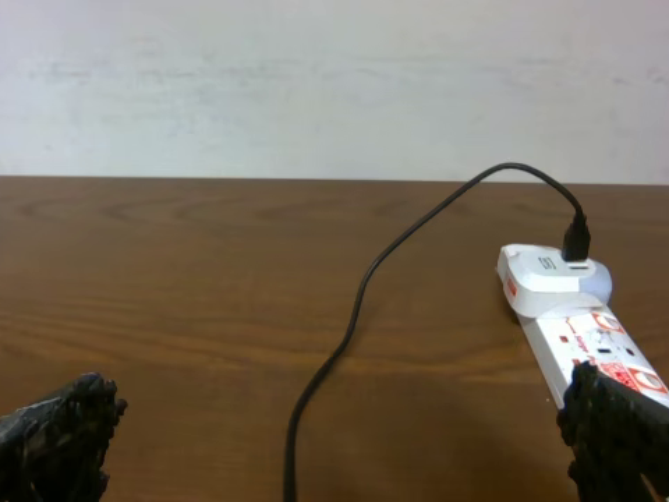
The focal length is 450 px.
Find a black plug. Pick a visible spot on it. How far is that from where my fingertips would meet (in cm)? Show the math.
Where the fingertips would meet: pixel (328, 415), depth: about 9.5 cm
Black plug: pixel (576, 243), depth: about 32.6 cm
Forward = object depth - fingertip depth = 32.6 - 9.5 = 23.1 cm
Right of the fingertips: about 17.9 cm
Down from the fingertips: about -3.9 cm
Straight-line distance = sqrt(forward^2 + right^2 + down^2) = sqrt(23.1^2 + 17.9^2 + (-3.9)^2) = 29.5 cm
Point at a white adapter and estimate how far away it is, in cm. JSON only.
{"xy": [558, 292], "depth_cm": 31.9}
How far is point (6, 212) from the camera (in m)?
0.564
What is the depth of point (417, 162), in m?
0.604
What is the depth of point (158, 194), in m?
0.593
